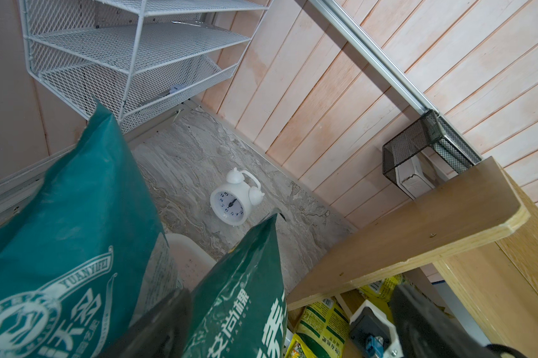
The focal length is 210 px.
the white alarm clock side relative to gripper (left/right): Left.
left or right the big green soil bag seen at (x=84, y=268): Left.
